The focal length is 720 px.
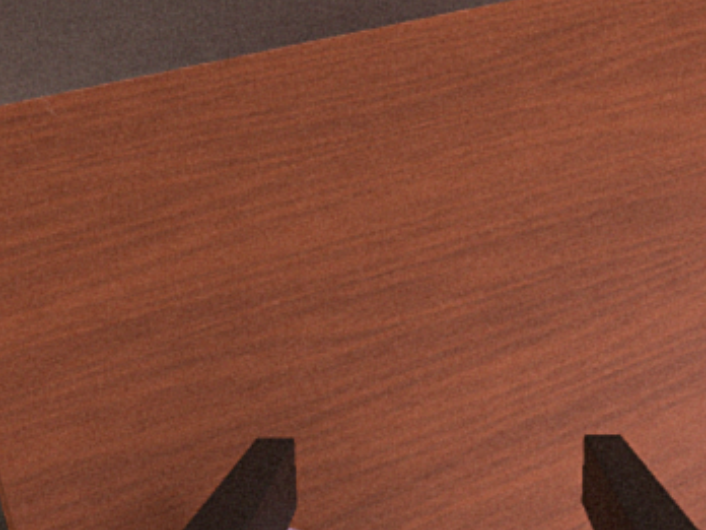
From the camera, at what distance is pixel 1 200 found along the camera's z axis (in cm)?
20.8

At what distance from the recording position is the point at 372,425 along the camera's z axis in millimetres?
196

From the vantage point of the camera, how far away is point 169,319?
7.91 inches

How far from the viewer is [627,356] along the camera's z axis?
209 millimetres

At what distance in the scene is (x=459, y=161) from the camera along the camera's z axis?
0.740 feet

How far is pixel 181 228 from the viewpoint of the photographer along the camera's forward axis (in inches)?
8.26

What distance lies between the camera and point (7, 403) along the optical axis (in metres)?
0.19

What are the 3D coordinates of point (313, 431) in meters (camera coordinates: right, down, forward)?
(-0.010, 0.045, 0.194)

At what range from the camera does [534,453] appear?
0.20 metres

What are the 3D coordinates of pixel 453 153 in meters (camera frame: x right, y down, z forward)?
(0.032, -0.035, 0.226)

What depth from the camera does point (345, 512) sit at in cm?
18.8
